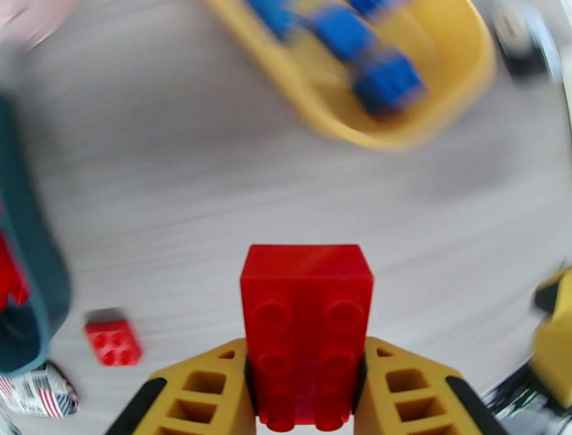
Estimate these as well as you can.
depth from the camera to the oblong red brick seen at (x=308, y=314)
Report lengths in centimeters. 6.7cm
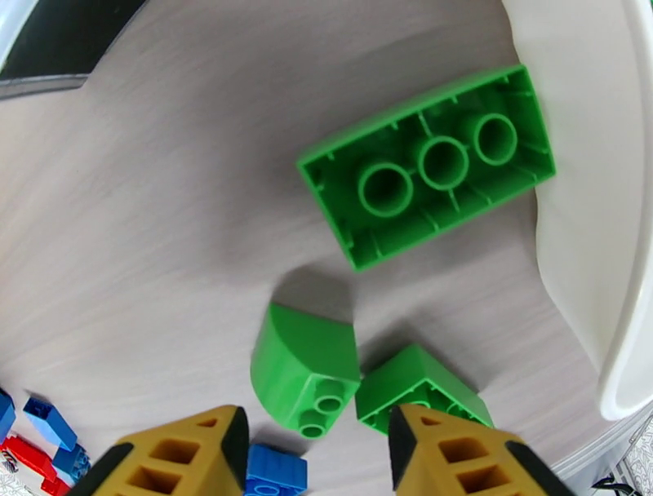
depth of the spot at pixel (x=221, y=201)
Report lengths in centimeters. 9.8cm
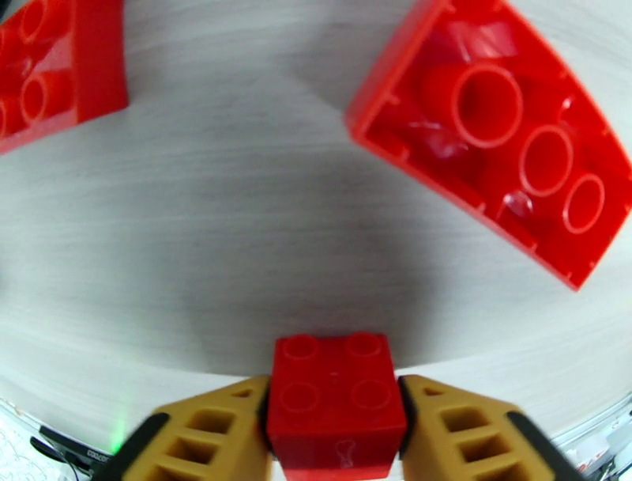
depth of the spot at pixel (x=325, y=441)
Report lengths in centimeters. 6.3cm
